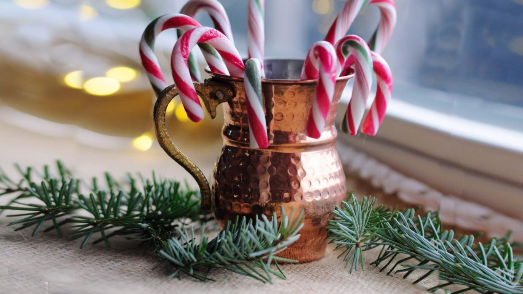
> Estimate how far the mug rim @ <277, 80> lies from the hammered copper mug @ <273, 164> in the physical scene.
Just about 4.8 cm.
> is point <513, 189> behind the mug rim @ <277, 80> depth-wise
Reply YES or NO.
YES
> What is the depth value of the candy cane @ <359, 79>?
Somewhere near 40.6 cm.
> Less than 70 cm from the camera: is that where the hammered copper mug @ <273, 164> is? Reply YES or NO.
YES
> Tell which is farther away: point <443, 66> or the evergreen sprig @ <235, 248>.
Point <443, 66>.
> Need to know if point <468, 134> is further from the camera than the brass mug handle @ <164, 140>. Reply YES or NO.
YES
